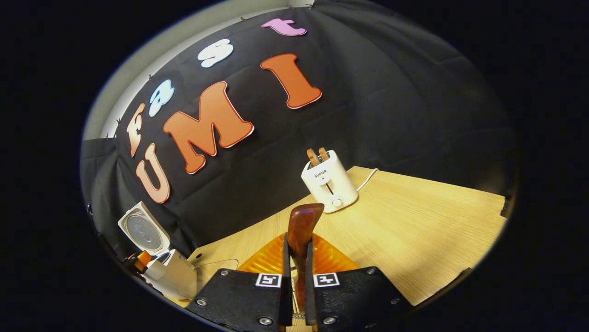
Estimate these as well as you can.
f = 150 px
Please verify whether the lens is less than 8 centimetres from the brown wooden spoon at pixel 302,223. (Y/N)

N

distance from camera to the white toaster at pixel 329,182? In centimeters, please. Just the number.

44.4

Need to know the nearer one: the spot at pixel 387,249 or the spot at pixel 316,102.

spot at pixel 387,249

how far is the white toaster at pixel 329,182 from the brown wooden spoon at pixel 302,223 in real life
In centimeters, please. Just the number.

35.2

